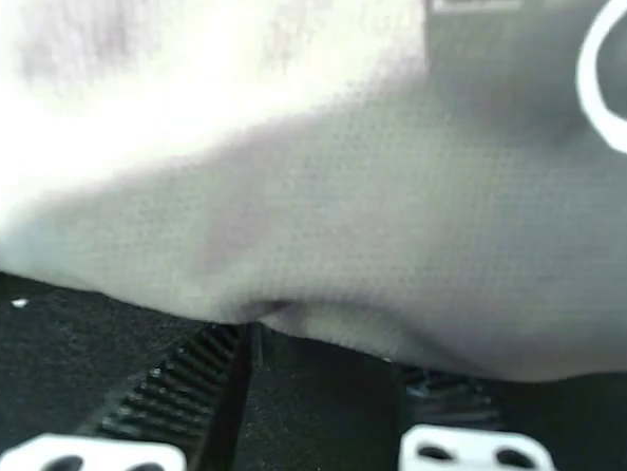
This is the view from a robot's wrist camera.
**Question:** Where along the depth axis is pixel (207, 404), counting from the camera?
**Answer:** 10.5 centimetres

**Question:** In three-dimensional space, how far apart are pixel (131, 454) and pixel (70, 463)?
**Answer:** 1.1 centimetres

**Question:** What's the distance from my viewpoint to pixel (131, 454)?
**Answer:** 8.6 centimetres

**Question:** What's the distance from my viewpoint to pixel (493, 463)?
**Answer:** 8.8 centimetres

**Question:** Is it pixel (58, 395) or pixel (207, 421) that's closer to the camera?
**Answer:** pixel (207, 421)

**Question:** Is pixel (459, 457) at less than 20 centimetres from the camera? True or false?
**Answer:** true

